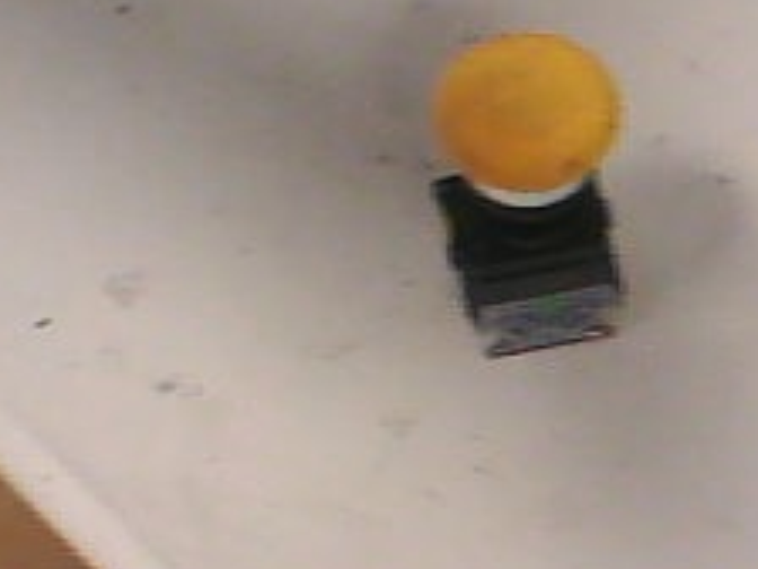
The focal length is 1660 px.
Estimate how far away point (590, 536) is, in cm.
39.0
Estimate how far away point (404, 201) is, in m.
0.430
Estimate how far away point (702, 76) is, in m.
0.435
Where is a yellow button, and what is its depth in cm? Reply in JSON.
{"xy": [529, 106], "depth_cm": 33.6}
